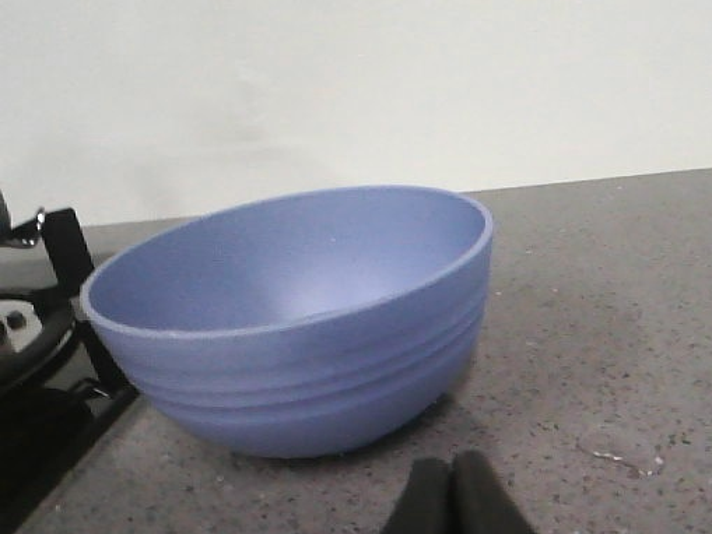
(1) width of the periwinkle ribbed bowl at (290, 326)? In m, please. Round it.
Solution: approximately 0.12 meters
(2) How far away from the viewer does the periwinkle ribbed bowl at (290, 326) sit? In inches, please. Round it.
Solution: approximately 7 inches
